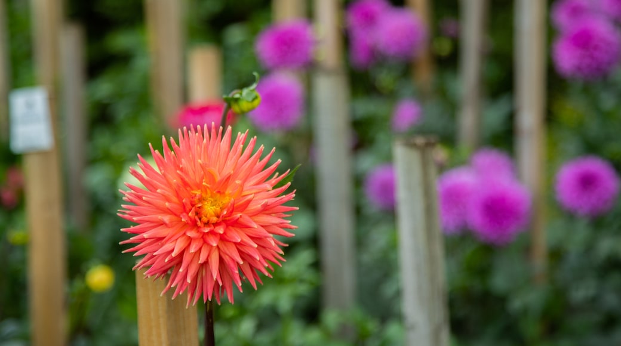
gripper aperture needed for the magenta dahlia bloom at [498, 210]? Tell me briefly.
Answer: The estimated width of the magenta dahlia bloom at [498, 210] is 0.10 m.
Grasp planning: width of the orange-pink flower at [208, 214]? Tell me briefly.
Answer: In reality, the orange-pink flower at [208, 214] is 0.16 m wide.
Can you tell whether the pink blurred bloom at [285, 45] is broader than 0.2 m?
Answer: No
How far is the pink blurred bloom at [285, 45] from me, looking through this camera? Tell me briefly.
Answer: The pink blurred bloom at [285, 45] lies at roughly 1.71 m from the camera.
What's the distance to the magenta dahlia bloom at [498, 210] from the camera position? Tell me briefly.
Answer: The magenta dahlia bloom at [498, 210] sits 1.50 m from the camera.
